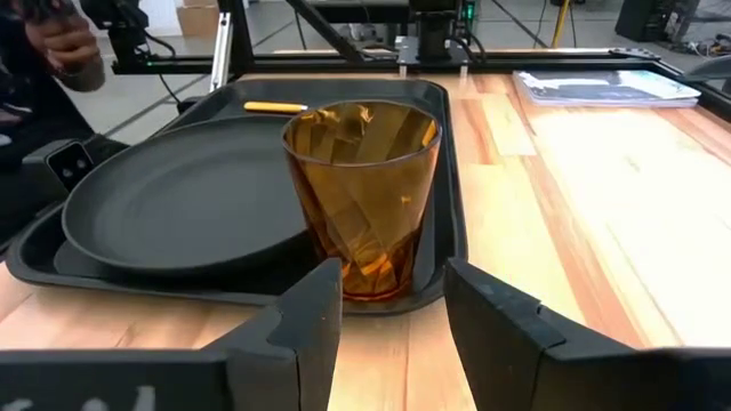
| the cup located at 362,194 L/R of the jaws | left |
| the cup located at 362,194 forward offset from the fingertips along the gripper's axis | 8.1 centimetres |
